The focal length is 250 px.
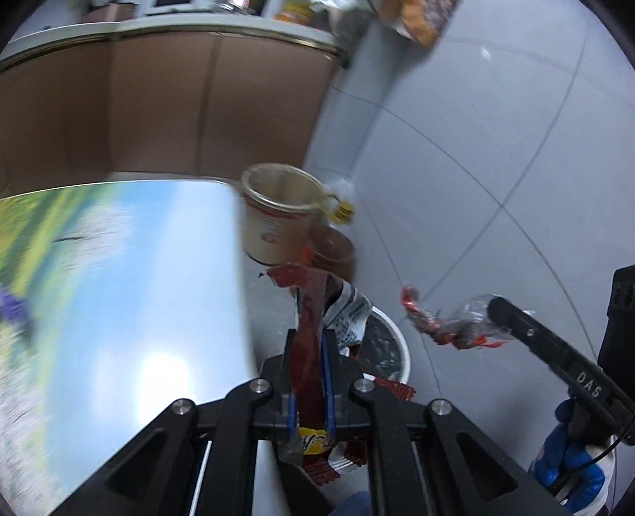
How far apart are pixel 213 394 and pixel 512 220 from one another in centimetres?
45.3

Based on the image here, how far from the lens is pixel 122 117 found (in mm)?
695

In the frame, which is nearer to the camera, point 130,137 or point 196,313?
point 196,313

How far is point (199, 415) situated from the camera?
0.064 m

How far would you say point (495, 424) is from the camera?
0.869ft

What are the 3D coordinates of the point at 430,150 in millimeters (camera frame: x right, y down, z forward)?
(265, -254, 514)

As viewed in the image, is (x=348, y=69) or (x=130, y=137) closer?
(x=348, y=69)

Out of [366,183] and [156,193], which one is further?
[366,183]

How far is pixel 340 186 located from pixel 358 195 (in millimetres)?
83

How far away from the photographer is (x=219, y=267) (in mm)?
255

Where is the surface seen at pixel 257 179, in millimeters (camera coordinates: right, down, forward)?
(-199, -265, 810)

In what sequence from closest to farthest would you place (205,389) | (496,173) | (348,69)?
(205,389), (496,173), (348,69)

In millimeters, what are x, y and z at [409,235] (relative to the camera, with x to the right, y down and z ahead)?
(220, -54, 577)

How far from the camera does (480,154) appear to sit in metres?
0.376

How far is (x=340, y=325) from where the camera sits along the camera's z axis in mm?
139

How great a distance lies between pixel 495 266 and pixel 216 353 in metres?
0.413

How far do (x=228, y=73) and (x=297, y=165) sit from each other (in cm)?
51.3

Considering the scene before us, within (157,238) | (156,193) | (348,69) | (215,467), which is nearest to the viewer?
(215,467)

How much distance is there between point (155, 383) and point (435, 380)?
18.76 inches

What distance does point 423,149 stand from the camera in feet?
1.767

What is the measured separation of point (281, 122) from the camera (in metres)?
0.907

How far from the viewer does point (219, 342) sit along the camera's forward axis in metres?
0.201

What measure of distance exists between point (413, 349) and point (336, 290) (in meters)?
0.461
